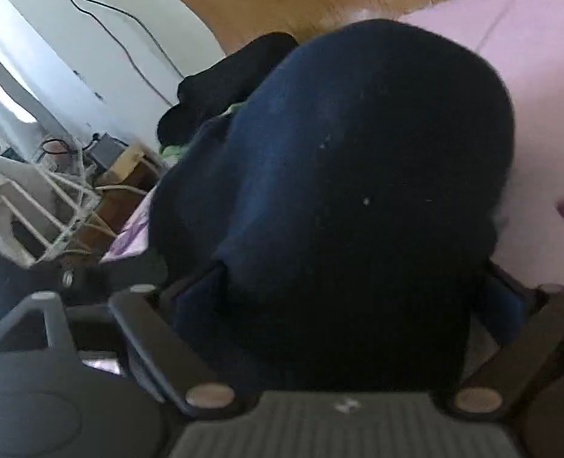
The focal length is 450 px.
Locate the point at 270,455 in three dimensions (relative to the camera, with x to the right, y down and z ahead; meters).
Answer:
(-0.002, 0.027, 0.050)

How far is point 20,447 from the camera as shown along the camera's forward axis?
0.163ft

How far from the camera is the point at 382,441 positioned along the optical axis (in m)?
0.051

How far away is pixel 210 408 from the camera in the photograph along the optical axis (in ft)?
0.199

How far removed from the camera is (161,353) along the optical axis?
76 mm

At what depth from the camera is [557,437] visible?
44 millimetres

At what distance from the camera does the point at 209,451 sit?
5.0cm

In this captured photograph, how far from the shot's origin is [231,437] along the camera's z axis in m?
0.053

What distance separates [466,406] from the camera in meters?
0.057

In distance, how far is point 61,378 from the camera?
2.46 inches
